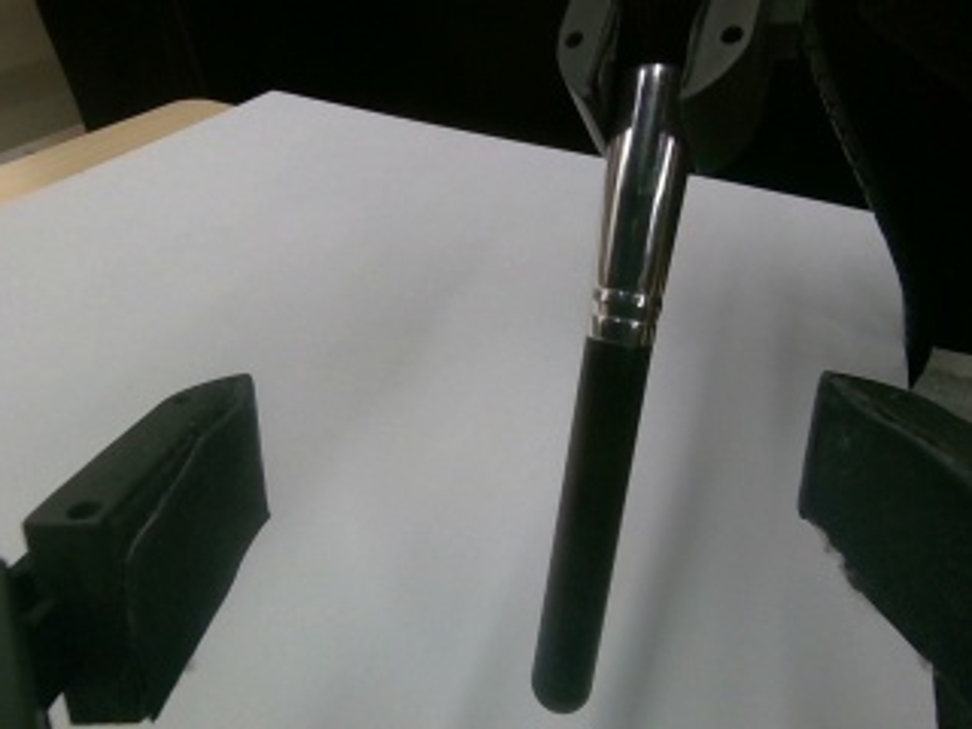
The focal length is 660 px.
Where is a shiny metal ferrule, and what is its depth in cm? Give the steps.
Pixel: (645, 180)
Edge pixels: (629, 345), (658, 64)
Size in pixels = √((658 - 629)² + (345 - 64)²) = 282 px
Actual size ≈ 4.5 cm
Depth = focal length · actual size / size in pixels = 660 · 4.5 / 282 = 10.5 cm
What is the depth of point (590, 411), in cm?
11.1
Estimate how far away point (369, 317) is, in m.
0.320
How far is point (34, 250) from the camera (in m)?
0.355
